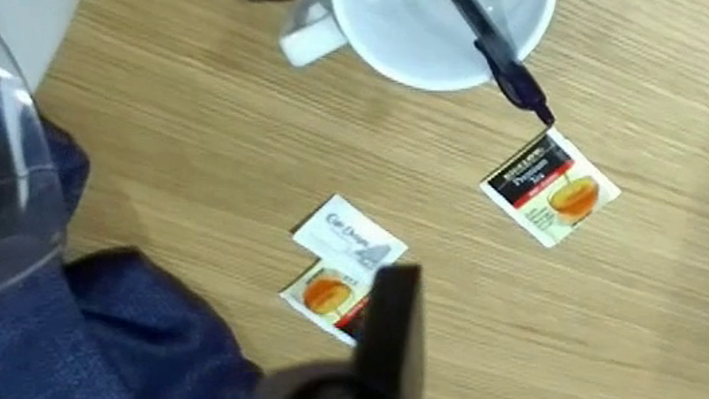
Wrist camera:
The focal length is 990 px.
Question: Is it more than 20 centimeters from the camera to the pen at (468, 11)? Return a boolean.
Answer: True

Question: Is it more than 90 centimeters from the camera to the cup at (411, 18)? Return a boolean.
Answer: False

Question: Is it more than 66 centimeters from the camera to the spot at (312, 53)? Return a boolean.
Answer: False

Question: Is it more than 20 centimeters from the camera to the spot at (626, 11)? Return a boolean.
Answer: True

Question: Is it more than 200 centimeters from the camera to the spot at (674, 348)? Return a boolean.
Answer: False

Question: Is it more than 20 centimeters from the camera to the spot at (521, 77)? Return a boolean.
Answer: True

